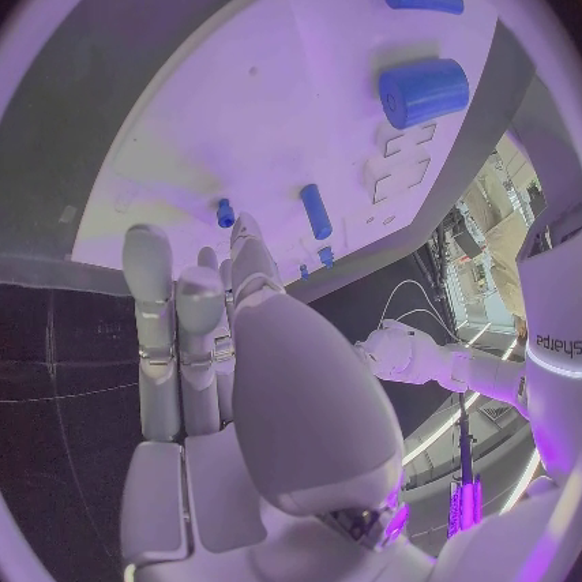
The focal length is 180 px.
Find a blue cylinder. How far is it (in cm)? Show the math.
Location: (310, 195)
Edges: (307, 185), (325, 238)
Size in the image = sqrt((325 - 307)**2 + (238 - 185)**2) = 56 px
Actual size ~ 4.2 cm
Distance from the camera = focal length * actual size / size in the image = 180 * 4.2 / 56 = 13.5 cm
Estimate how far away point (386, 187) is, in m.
0.16
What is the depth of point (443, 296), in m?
0.60
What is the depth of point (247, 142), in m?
0.10
